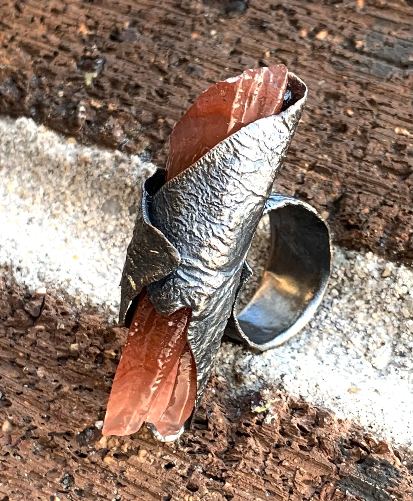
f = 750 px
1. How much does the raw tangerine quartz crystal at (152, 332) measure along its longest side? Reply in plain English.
Roughly 45 millimeters.
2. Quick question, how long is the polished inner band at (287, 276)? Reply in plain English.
It measures roughly 22 millimeters.
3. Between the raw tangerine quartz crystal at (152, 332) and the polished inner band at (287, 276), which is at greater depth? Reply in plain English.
It would be the polished inner band.
